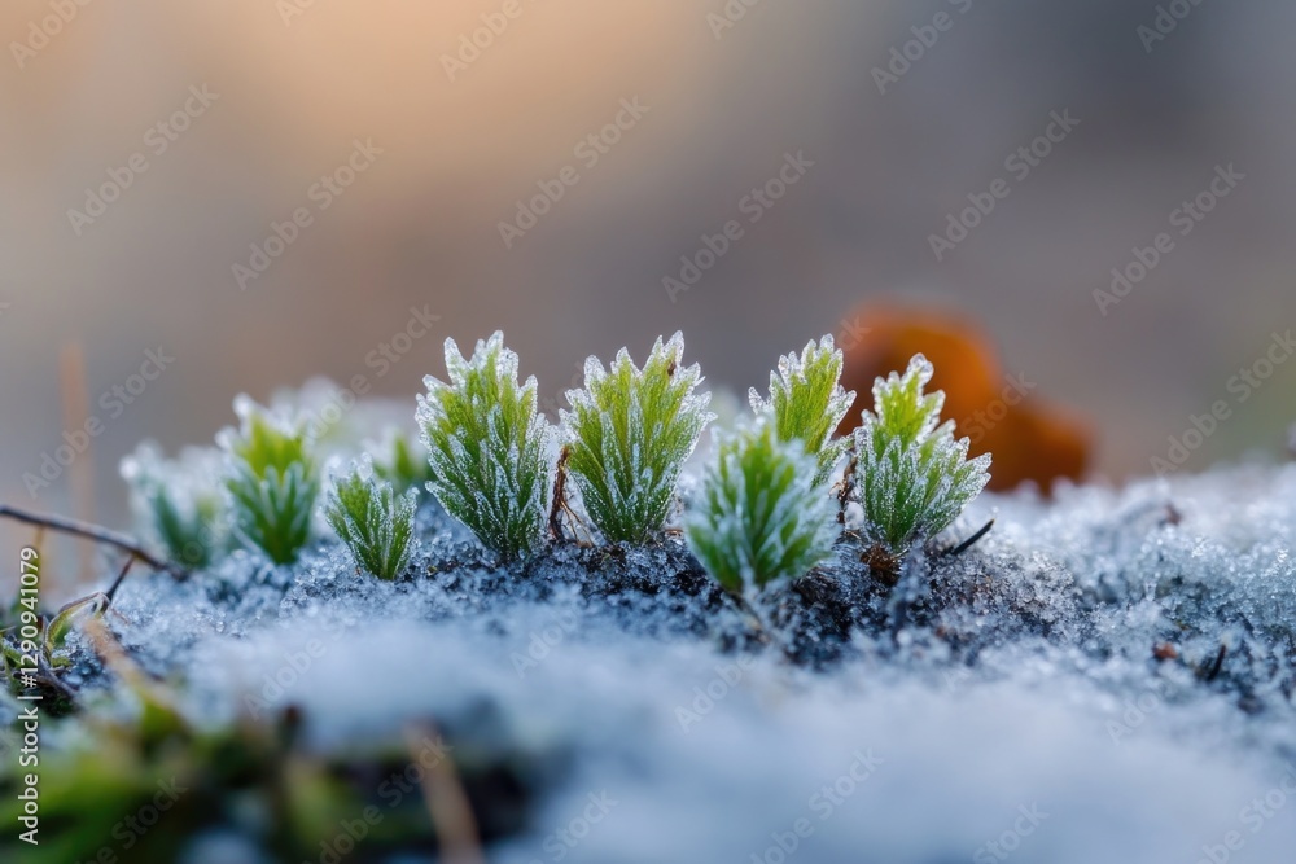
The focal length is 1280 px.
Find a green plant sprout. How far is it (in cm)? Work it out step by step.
Position in the image: (489, 447)
Edge pixels: (452, 341), (512, 558)
Size in pixels = √((512 − 452)² + (558 − 341)²) = 225 px
Actual size ≈ 2.0 cm
Depth = focal length × actual size ÷ size in pixels = 1280 × 2.0 ÷ 225 = 11.4 cm
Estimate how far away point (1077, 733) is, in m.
0.095
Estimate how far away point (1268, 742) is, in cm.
9.7
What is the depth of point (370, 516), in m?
0.115
